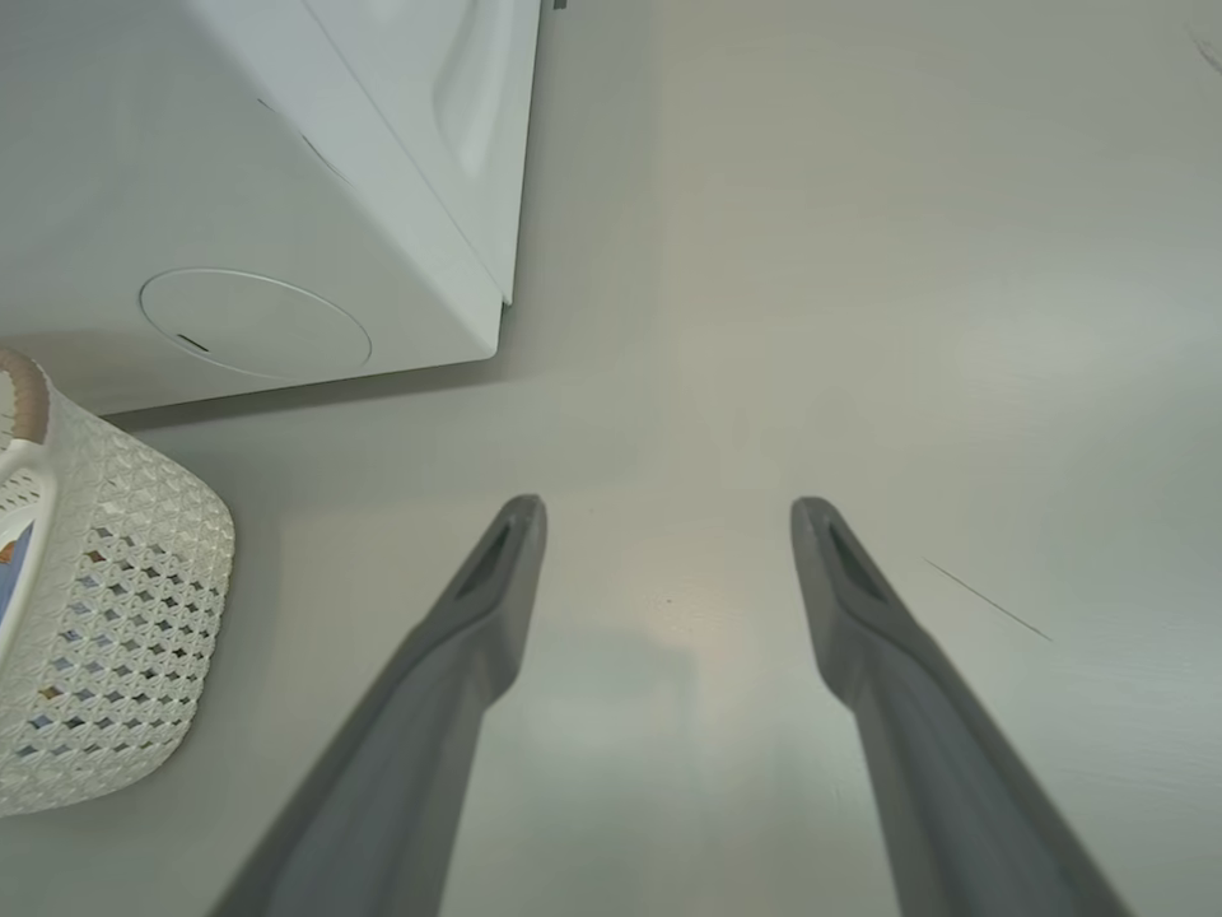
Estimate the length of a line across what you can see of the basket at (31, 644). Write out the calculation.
Physical size ≈ 21.7 cm
Endpoints: (31, 361), (31, 811)
Size in pixels = 811 - 361 = 450 px
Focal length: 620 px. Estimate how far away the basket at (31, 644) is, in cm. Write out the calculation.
Depth = focal length × physical size / size in pixels = 620 × 21.7 / 450 = 29.9 cm
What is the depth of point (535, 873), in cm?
30.6
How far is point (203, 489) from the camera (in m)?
0.39
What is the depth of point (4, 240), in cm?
27.5
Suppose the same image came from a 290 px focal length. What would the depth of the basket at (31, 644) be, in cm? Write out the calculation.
Depth = focal length × physical size / size in pixels = 290 × 21.7 / 450 = 14.0 cm
